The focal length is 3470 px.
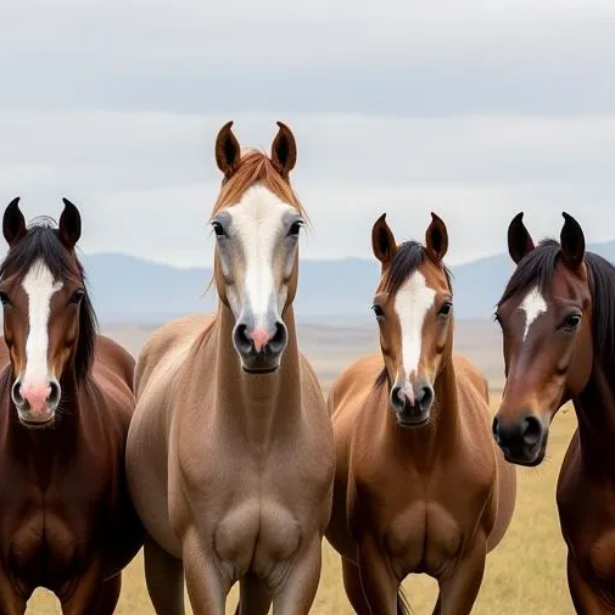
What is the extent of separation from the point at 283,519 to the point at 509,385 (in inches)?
64.2

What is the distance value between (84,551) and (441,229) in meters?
2.34

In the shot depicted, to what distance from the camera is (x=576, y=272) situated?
49.6 feet

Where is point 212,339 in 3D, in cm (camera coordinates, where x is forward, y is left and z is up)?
(1628, 45, -15)

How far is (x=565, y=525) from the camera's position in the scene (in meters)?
15.7

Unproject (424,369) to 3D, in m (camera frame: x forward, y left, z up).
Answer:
(15.62, -0.53, -0.28)

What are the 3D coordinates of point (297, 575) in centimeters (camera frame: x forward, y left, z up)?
(1569, 4, -121)

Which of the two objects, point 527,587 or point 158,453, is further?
point 527,587

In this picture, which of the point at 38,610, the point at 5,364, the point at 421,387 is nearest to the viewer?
the point at 421,387

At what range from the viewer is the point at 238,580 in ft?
54.1

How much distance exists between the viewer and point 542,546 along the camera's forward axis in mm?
40950

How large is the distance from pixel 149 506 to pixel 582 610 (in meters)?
2.39

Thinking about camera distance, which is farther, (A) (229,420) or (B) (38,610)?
(B) (38,610)

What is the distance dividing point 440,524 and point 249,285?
2662 mm

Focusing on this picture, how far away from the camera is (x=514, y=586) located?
114 ft

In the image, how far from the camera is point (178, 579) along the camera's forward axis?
17702mm

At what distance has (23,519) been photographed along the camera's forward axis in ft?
52.2

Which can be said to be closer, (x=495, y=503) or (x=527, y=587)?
(x=495, y=503)

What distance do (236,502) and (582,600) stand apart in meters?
1.61

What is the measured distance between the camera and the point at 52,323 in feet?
49.8

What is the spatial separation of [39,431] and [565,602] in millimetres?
17496

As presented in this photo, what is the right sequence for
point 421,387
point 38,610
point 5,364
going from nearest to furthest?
point 421,387, point 5,364, point 38,610

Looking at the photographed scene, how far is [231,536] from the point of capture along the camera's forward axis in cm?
1556
